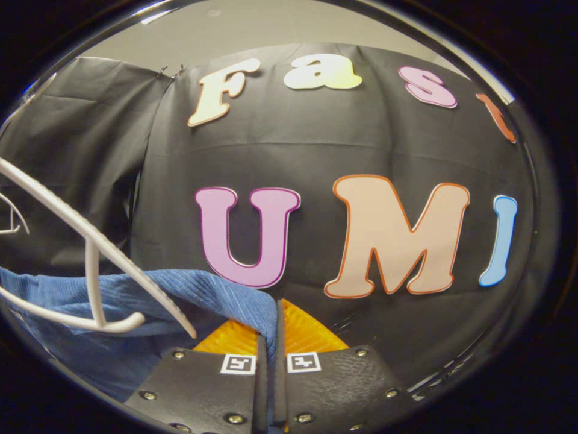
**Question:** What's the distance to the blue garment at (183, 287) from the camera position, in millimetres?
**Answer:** 88 mm

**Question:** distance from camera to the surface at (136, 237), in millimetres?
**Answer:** 589 mm

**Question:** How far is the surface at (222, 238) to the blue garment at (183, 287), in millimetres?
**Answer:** 414 mm

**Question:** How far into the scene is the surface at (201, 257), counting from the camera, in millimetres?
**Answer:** 503 mm

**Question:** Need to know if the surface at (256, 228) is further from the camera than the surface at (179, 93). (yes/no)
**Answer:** no

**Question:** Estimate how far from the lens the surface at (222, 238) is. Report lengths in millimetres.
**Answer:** 484 mm

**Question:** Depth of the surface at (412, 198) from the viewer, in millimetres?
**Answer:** 363 mm

